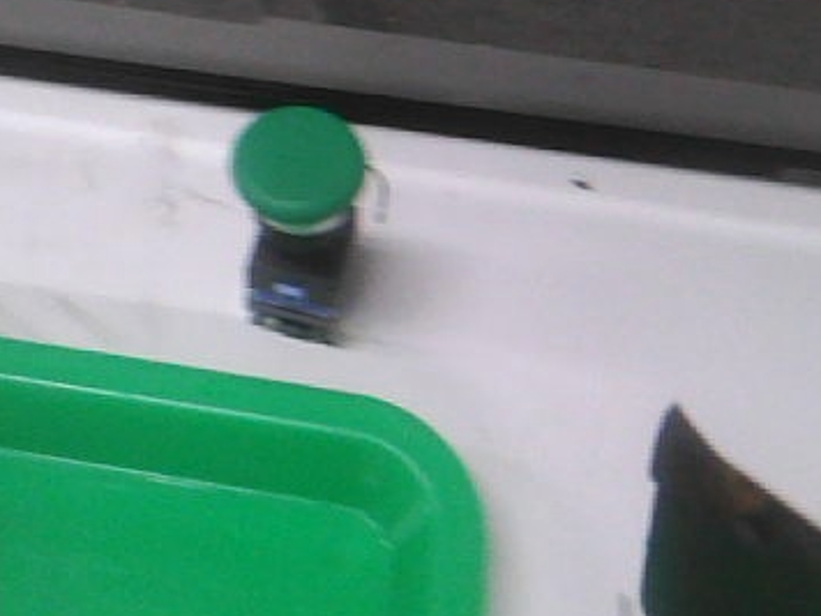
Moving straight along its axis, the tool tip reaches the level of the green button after 196 mm.
